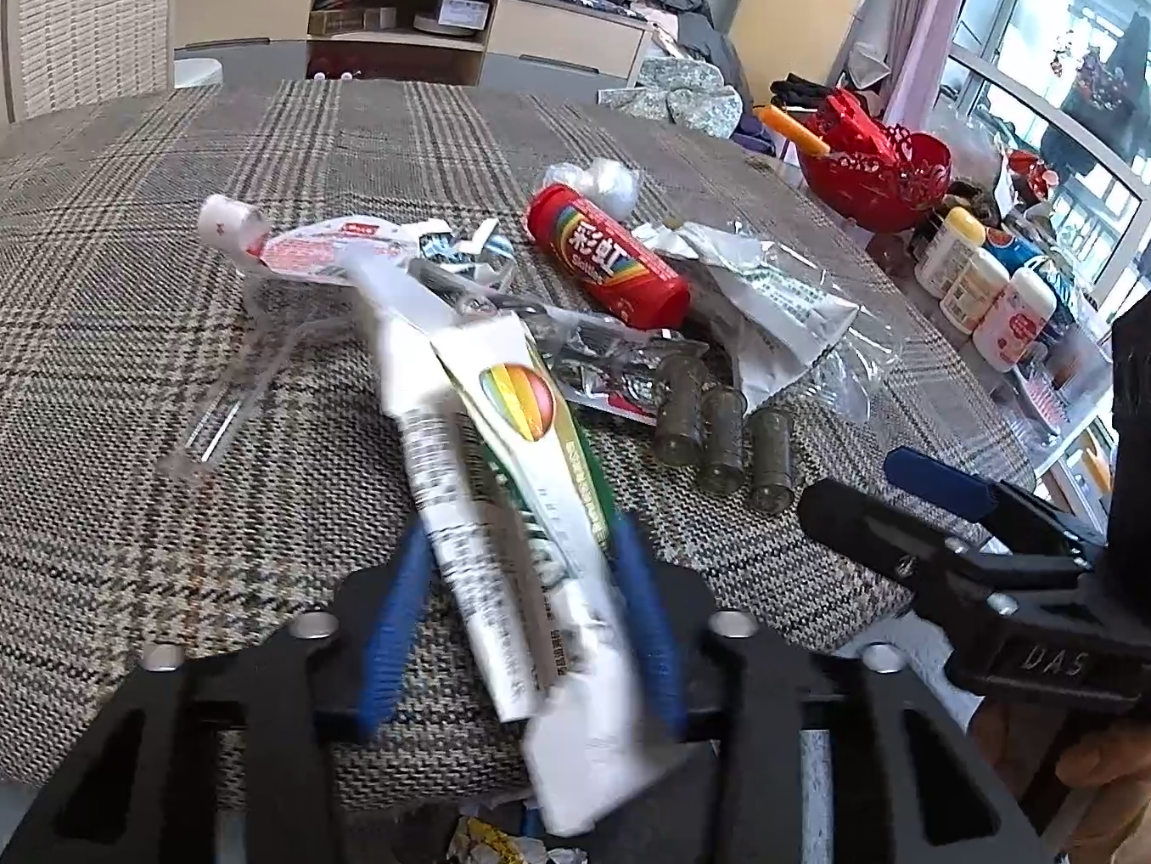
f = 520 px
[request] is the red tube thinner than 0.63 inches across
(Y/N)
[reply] N
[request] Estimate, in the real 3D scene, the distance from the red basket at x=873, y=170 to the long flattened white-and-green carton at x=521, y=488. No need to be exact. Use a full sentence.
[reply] distance from the red basket to the long flattened white-and-green carton is roughly 22 inches
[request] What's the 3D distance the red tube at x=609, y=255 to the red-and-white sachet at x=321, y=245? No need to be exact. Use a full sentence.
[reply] As the crow flies, the red tube to the red-and-white sachet is 5 inches.
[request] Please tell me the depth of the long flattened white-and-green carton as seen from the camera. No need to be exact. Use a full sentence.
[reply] Seen from the camera, the long flattened white-and-green carton lies at a depth of 4 inches.
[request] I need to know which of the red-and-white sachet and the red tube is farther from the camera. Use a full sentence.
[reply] Comparing the red-and-white sachet with the red tube, the object at greater depth is the red tube.
